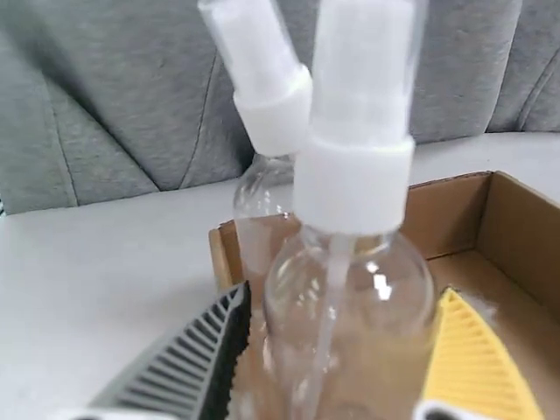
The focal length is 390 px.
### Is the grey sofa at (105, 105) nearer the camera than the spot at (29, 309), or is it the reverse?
The spot at (29, 309)

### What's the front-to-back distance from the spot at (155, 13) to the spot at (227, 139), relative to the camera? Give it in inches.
3.1 inches

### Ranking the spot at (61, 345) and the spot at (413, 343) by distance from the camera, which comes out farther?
The spot at (61, 345)

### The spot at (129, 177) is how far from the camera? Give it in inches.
14.7 inches

